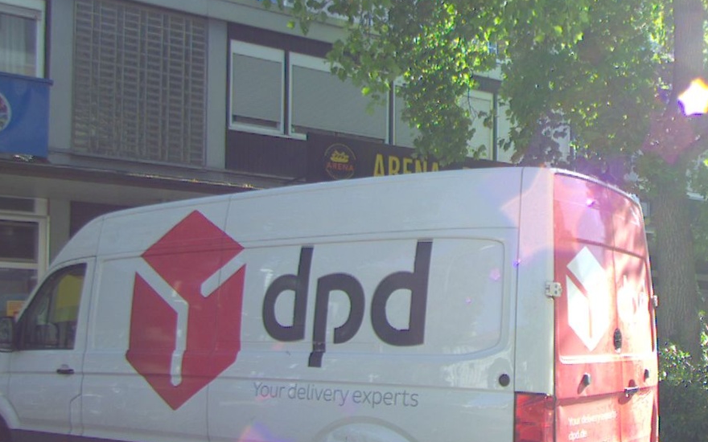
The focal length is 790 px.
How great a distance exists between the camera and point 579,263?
4.58 metres

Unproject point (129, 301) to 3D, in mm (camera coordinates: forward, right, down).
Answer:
(6361, -1736, 616)

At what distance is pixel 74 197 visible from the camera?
14.0 m

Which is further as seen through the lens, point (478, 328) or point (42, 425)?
point (42, 425)

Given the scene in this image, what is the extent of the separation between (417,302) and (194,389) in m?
2.00

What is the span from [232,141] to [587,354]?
1113 cm

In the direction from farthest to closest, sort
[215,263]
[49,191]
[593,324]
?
[49,191], [215,263], [593,324]

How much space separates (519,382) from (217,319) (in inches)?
95.9

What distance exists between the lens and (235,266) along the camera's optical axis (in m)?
5.69

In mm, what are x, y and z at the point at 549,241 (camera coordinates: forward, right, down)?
(4337, 1091, 108)

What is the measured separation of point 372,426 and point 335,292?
870 millimetres

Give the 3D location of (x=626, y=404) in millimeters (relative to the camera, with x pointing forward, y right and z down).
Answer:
(4936, 1779, 1146)

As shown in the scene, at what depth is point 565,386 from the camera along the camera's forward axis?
4.27 m

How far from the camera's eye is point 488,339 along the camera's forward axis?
14.3 feet

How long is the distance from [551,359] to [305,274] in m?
1.77

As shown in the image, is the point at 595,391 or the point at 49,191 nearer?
the point at 595,391

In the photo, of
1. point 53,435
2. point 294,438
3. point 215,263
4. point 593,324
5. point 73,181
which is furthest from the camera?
point 73,181

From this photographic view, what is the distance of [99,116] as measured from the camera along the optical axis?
45.7ft

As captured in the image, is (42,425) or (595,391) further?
(42,425)

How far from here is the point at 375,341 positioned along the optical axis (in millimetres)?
4804

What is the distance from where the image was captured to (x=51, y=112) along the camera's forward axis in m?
13.6

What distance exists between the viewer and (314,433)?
198 inches

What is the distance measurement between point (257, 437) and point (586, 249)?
2472 mm
